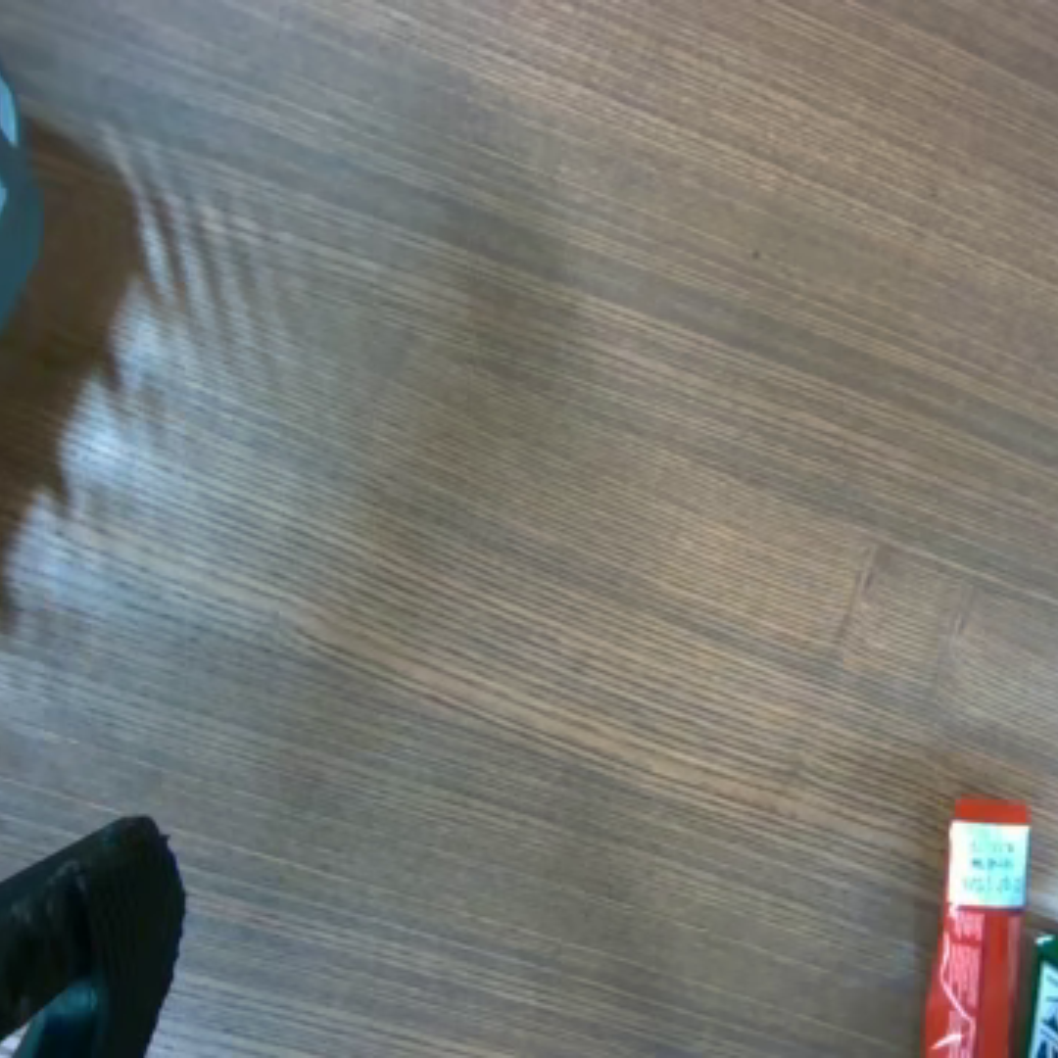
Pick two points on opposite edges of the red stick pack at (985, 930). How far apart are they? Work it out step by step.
Actual size ≈ 2.6 cm
Opposite edges: (941, 927), (1020, 934)
Size in pixels = √((1020 − 941)² + (934 − 927)²) = 79 px
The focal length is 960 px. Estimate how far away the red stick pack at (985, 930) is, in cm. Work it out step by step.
Depth = focal length × actual size / size in pixels = 960 × 2.6 / 79 = 31.6 cm
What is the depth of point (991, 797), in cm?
31.4
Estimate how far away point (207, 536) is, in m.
0.281
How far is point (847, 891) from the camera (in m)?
0.301
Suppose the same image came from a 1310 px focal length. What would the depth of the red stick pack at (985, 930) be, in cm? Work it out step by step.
Depth = focal length × actual size / size in pixels = 1310 × 2.6 / 79 = 43.1 cm
